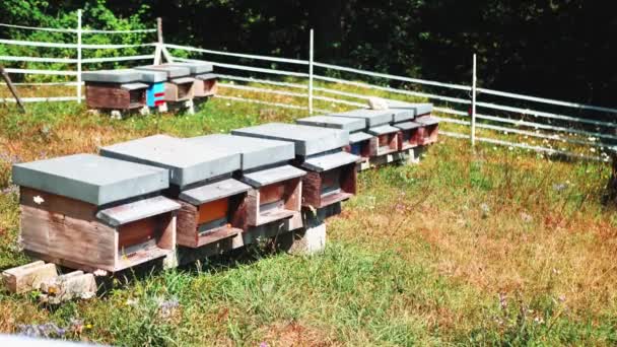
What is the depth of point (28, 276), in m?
4.812
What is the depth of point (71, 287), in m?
4.719
